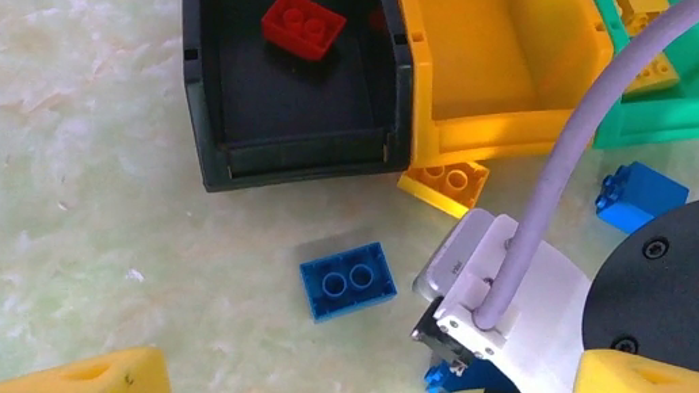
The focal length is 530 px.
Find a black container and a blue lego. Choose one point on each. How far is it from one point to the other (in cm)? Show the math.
Black container: at (278, 118), depth ≈ 35.0 cm
Blue lego: at (637, 195), depth ≈ 33.0 cm
Offset in the image plane ≈ 23.2 cm
Depth offset = 35.0 - 33.0 = 2.0 cm
Total distance = √(offset in the image plane² + depth offset²) = √(23.2² + 2.0²) = 23.3 cm
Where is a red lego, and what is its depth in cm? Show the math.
Location: (300, 26)
Opposite edges: (268, 10), (332, 42)
Size in pixels = √((332 - 268)² + (42 - 10)²) = 72 px
True size ≈ 4.8 cm
Distance = focal length · true size / size in pixels = 530 · 4.8 / 72 = 35.3 cm
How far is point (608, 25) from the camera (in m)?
0.32
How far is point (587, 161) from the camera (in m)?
0.37
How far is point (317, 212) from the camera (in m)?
0.33
